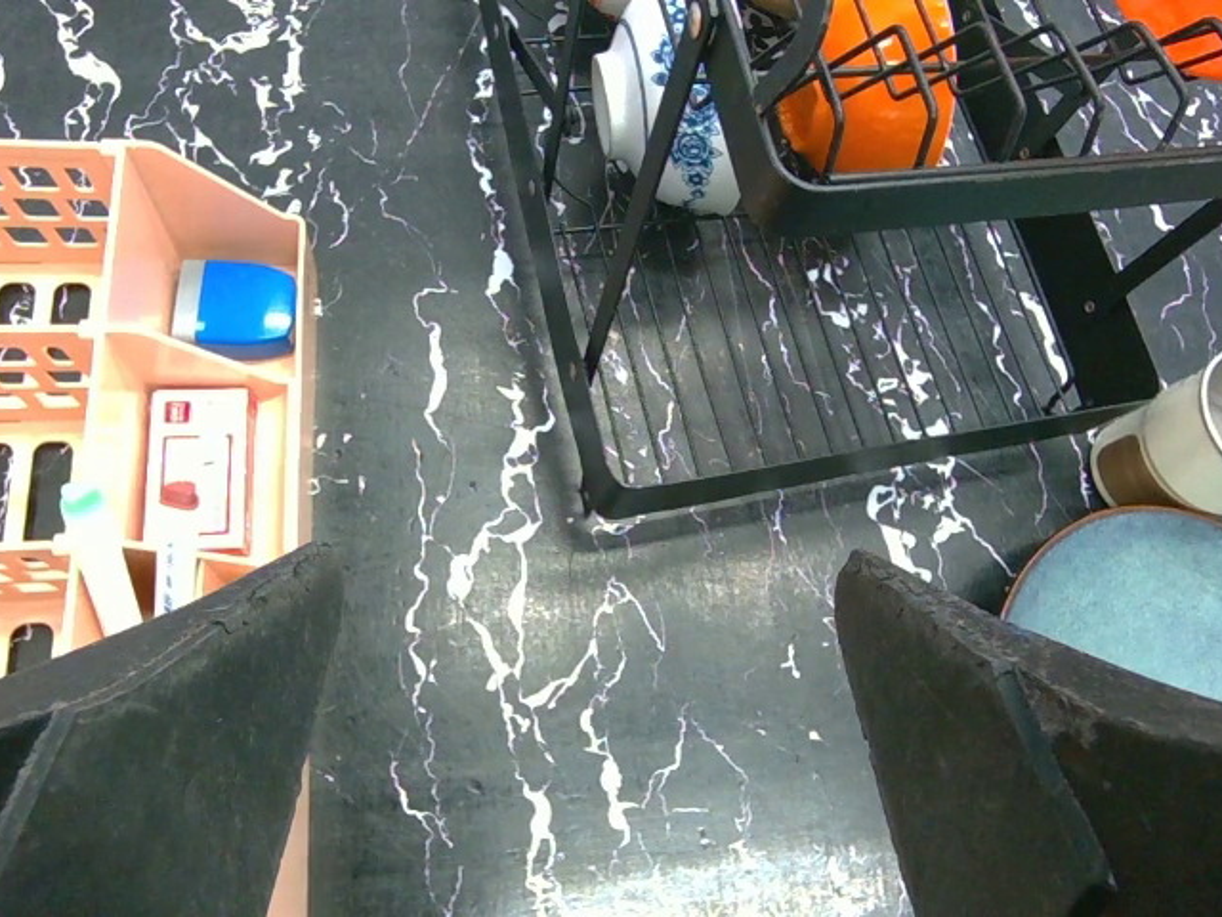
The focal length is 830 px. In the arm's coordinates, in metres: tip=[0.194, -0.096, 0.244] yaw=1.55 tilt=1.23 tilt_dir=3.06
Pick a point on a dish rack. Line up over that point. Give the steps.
Dish rack: at (953, 186)
Where the gripper would land: (502, 686)
Gap right in the picture ~ 0.082 m
Gap up in the picture ~ 0.090 m
Picture right, in the arm's axes = (cos(yaw), sin(yaw)) = (cos(1.55), sin(1.55)) = (0.021, 1.000)
Picture up, in the arm's axes = (-sin(yaw), cos(yaw)) = (-1.000, 0.021)
Move = gap right * picture right + gap up * picture up = 0.082 * (0.021, 1.000) + 0.090 * (-1.000, 0.021) = (-0.088, 0.084) m
Target = tip + move = (0.194, -0.096) + (-0.088, 0.084) = (0.106, -0.012) m
Distance to move = sqrt((-0.088)**2 + 0.084**2) = 0.122 m
Lined up already (within 0.02 m)? 0.122 >= 0.02, so no
